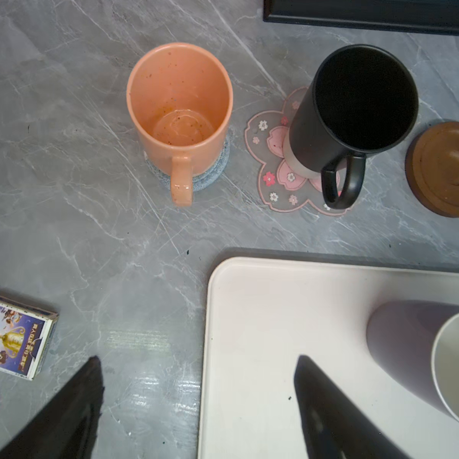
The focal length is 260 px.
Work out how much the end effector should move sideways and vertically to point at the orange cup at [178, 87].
0.017 meters left, then 0.088 meters up.
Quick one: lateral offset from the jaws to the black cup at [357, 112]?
0.168 meters right.
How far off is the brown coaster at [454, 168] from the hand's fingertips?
About 0.393 meters.
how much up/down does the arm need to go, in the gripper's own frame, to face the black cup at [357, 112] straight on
0.066 meters up.
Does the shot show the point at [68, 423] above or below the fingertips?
Below.
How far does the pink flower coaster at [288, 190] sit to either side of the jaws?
0.111 meters right.
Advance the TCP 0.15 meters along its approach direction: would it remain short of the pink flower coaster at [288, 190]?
Yes.
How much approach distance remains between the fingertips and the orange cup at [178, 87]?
About 0.238 meters.
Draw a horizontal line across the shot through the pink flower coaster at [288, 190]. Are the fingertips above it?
No.
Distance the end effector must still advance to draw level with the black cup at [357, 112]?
About 0.223 meters.
